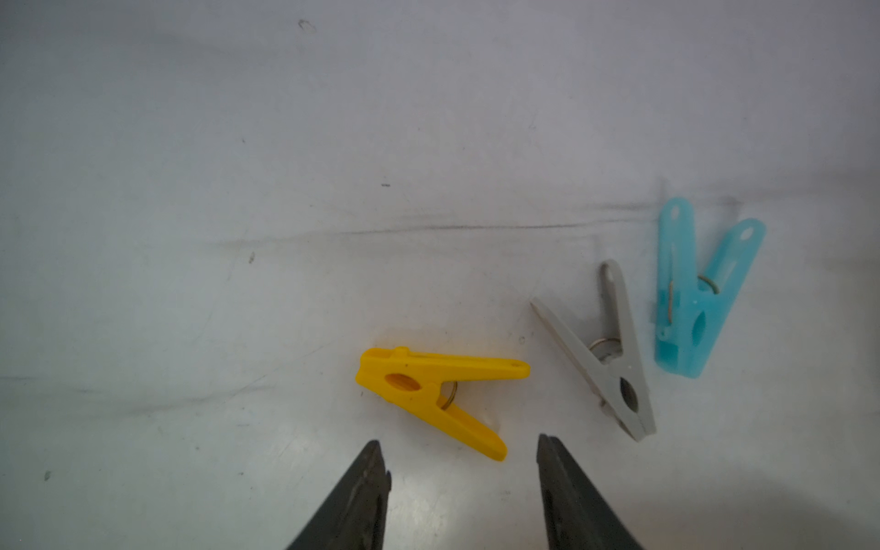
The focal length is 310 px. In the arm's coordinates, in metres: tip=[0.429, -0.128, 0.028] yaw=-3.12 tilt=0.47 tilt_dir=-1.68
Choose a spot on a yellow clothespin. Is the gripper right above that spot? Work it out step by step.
Yellow clothespin: pixel (404, 375)
Spot straight below the gripper: (451, 441)
Offset right in the image ≈ -0.016 m
Offset up in the image ≈ 0.020 m
Image right, in the arm's axes = (cos(yaw), sin(yaw)) = (cos(-3.12), sin(-3.12)) = (-1.000, -0.022)
Image up, in the arm's axes = (-sin(yaw), cos(yaw)) = (0.022, -1.000)
Move = offset right * image right + offset up * image up = -0.016 * (-1.000, -0.022) + 0.020 * (0.022, -1.000) = (0.016, -0.020) m
Target = tip + move = (0.429, -0.128) + (0.016, -0.020) = (0.445, -0.148) m
Distance to move = sqrt(0.016^2 + (-0.020)^2) = 0.026 m
Lined up (within 0.02 m)? 0.026 >= 0.02, so no
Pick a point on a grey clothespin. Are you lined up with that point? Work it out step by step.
Grey clothespin: pixel (615, 376)
Spot straight below the gripper: (451, 441)
Offset right in the image ≈ 0.057 m
Offset up in the image ≈ 0.018 m
Image right, in the arm's axes = (cos(yaw), sin(yaw)) = (cos(-3.12), sin(-3.12)) = (-1.000, -0.022)
Image up, in the arm's axes = (-sin(yaw), cos(yaw)) = (0.022, -1.000)
Move = offset right * image right + offset up * image up = 0.057 * (-1.000, -0.022) + 0.018 * (0.022, -1.000) = (-0.057, -0.019) m
Target = tip + move = (0.429, -0.128) + (-0.057, -0.019) = (0.372, -0.147) m
Distance to move = sqrt((-0.057)^2 + (-0.019)^2) = 0.060 m
Lined up (within 0.02 m)? 0.060 >= 0.02, so no
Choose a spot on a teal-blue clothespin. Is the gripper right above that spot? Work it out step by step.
Teal-blue clothespin: pixel (695, 299)
Spot straight below the gripper: (451, 441)
Offset right in the image ≈ 0.084 m
Offset up in the image ≈ 0.042 m
Image right, in the arm's axes = (cos(yaw), sin(yaw)) = (cos(-3.12), sin(-3.12)) = (-1.000, -0.022)
Image up, in the arm's axes = (-sin(yaw), cos(yaw)) = (0.022, -1.000)
Move = offset right * image right + offset up * image up = 0.084 * (-1.000, -0.022) + 0.042 * (0.022, -1.000) = (-0.083, -0.044) m
Target = tip + move = (0.429, -0.128) + (-0.083, -0.044) = (0.346, -0.172) m
Distance to move = sqrt((-0.083)^2 + (-0.044)^2) = 0.094 m
Lined up (within 0.02 m)? 0.094 >= 0.02, so no
